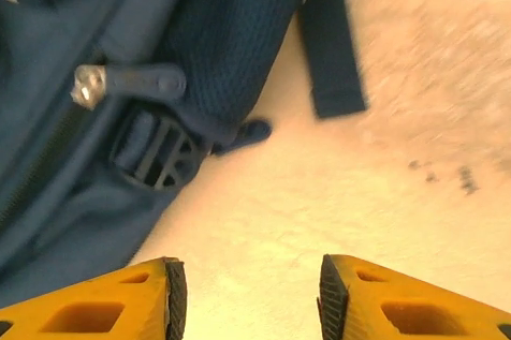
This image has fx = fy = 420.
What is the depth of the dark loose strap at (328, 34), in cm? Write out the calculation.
Real span: about 2.4 cm
Opposite edges: (302, 40), (350, 30)
Span in the image = sqrt((350 - 302)^2 + (40 - 30)^2) = 49 px
Depth = focal length * real span / span in the image = 420 * 2.4 / 49 = 20.6 cm
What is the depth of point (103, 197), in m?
0.179
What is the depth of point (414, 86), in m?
0.203
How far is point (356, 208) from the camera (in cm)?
19.9
